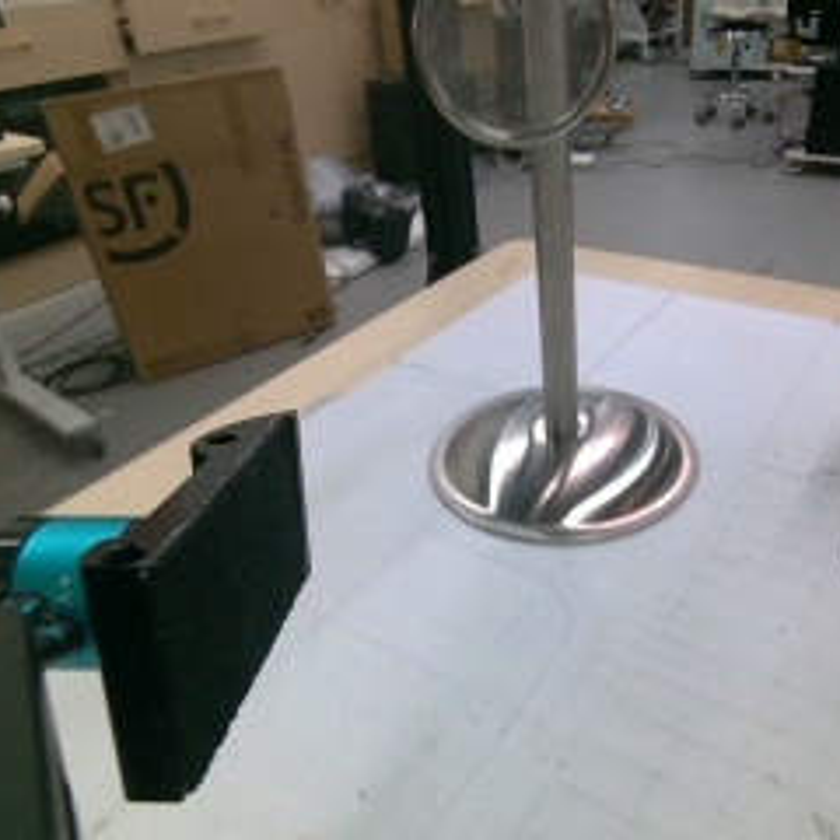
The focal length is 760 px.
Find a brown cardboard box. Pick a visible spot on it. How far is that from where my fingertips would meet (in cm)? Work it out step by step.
Where the fingertips would meet: at (577, 462), depth ≈ 11.2 cm
Brown cardboard box: at (180, 162), depth ≈ 167.4 cm
Forward = object depth - fingertip depth = 167.4 - 11.2 = 156.2 cm
Right of the fingertips ≈ -73.0 cm
Down from the fingertips ≈ -57.1 cm
Total distance = √(forward² + right² + down²) = √(156.2² + (-73.0)² + (-57.1)²) = 181.6 cm
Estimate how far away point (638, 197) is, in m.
2.833
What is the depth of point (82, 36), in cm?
219.5
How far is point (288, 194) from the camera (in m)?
1.832
